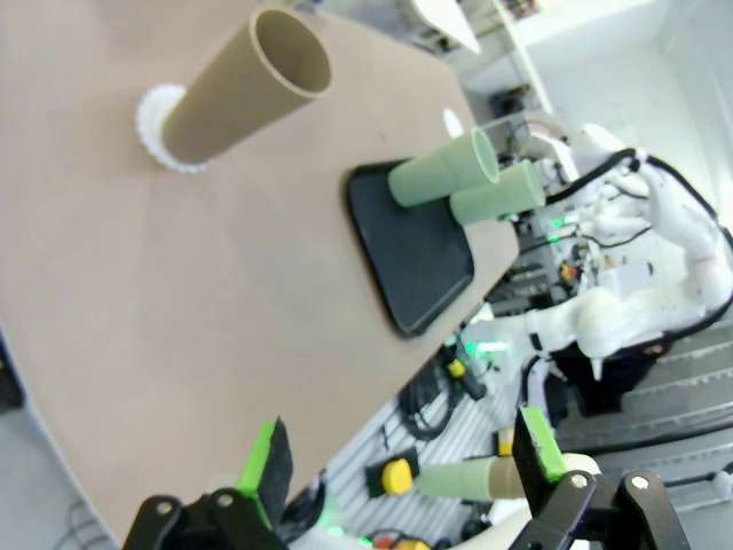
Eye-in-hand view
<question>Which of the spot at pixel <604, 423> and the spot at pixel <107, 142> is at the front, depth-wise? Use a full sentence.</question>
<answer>Of the two, the spot at pixel <604, 423> and the spot at pixel <107, 142>, the one nearest the camera is the spot at pixel <107, 142>.</answer>
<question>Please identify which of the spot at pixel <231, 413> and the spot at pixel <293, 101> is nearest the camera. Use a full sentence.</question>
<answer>Between the spot at pixel <231, 413> and the spot at pixel <293, 101>, the one that comes first in depth is the spot at pixel <293, 101>.</answer>
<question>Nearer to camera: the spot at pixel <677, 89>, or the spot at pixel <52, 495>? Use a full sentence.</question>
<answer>The spot at pixel <677, 89> and the spot at pixel <52, 495> differ in depth, and the closer of them is the spot at pixel <52, 495>.</answer>
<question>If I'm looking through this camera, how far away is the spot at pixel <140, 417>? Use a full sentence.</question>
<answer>From the look of it, the spot at pixel <140, 417> is 30 centimeters from the camera.</answer>
